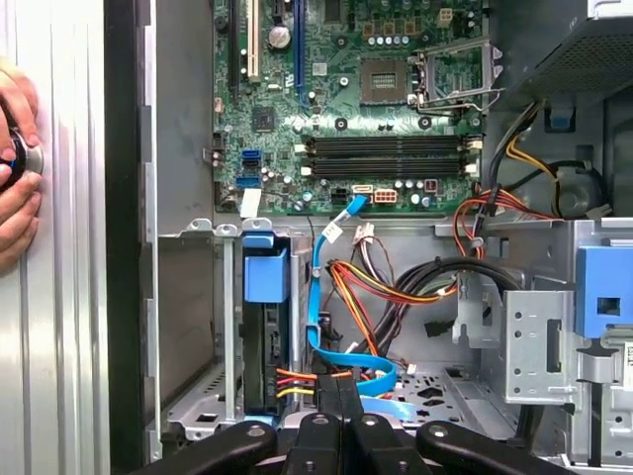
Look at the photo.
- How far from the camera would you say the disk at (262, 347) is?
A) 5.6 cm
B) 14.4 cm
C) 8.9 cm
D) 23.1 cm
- D
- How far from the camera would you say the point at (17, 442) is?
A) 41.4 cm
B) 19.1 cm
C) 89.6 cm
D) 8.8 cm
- A
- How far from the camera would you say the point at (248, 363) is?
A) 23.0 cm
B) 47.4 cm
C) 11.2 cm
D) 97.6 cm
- A
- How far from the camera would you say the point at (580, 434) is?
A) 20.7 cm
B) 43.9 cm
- A
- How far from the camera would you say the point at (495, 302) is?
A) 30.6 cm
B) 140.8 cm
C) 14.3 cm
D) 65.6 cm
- A
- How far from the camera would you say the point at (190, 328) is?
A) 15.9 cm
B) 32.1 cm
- B
